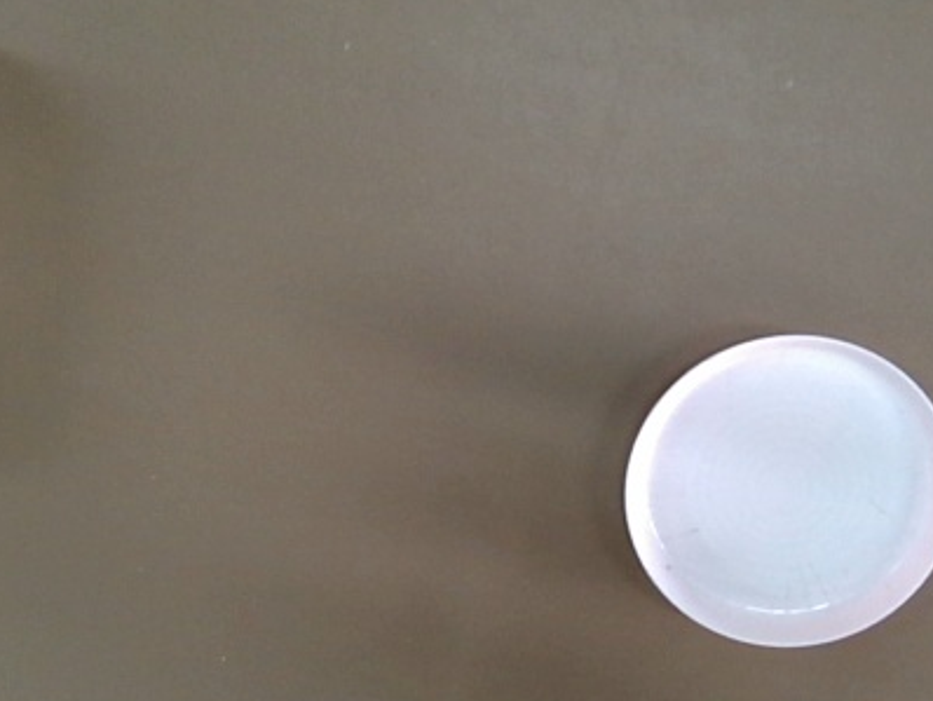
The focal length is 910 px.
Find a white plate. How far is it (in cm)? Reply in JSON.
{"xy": [791, 472], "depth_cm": 52.6}
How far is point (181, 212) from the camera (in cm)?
52.9
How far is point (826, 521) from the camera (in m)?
0.530
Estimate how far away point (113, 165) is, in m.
0.527
